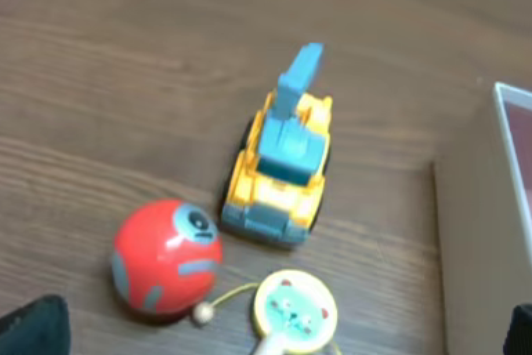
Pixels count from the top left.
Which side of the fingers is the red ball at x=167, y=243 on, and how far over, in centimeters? 6.0 centimeters left
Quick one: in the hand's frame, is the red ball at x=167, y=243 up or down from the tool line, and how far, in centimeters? 6.1 centimeters down
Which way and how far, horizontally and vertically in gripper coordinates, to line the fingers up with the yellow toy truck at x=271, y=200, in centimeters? 1.1 centimeters left, then 6.8 centimeters down
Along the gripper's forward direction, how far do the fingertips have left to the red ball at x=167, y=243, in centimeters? 10.8 centimeters
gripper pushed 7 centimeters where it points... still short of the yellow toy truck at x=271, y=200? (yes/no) yes
